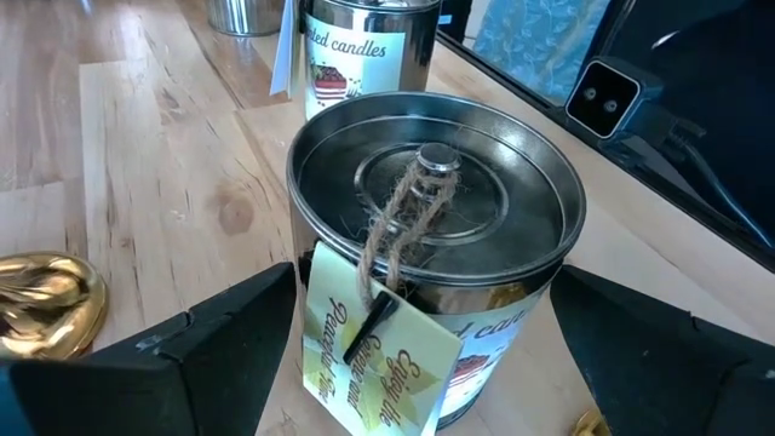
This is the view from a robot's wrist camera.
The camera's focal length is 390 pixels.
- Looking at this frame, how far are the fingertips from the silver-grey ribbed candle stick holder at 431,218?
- 1.0 inches
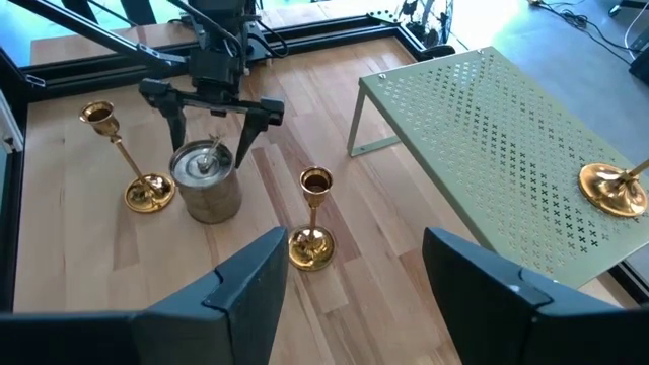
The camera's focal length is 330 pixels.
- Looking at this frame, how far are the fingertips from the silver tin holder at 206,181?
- 12.7 inches
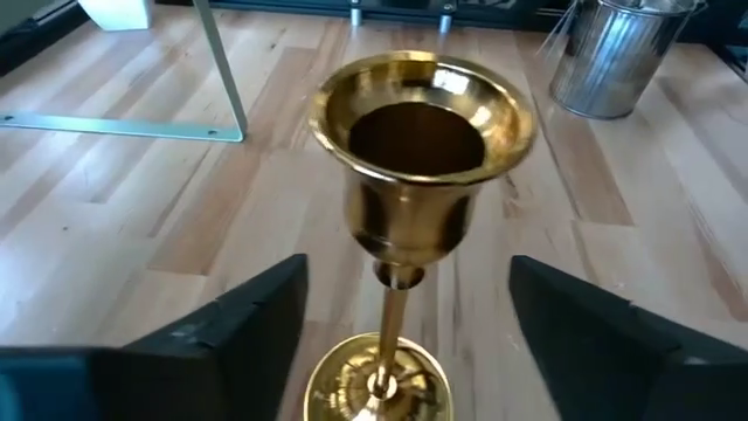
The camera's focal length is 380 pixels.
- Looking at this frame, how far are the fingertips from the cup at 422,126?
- 2.1 inches
